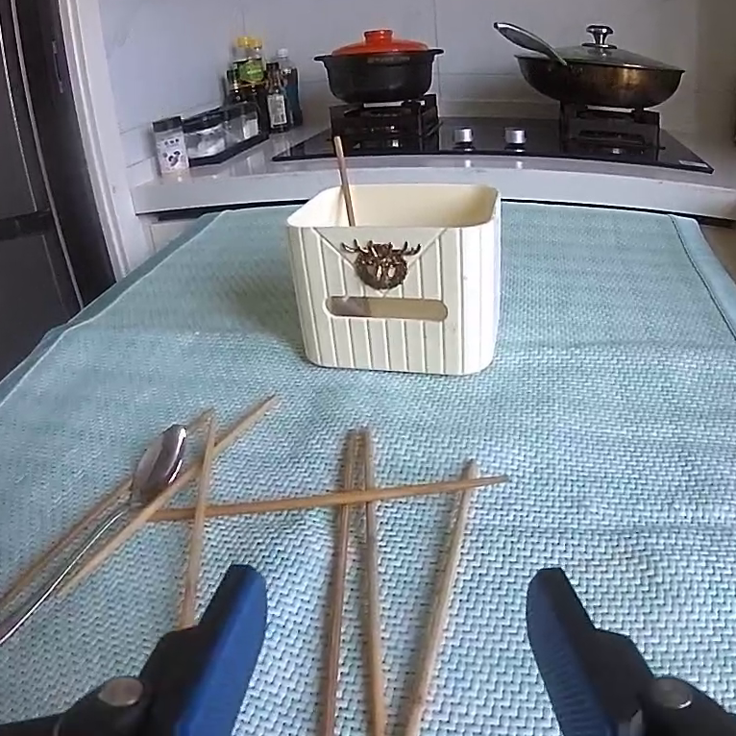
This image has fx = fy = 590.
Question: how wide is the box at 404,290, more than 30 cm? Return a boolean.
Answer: False

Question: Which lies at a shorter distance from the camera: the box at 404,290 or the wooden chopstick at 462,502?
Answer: wooden chopstick

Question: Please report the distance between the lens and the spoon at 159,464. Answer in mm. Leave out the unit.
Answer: 387

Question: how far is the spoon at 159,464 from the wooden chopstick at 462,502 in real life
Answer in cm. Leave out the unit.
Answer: 20.8

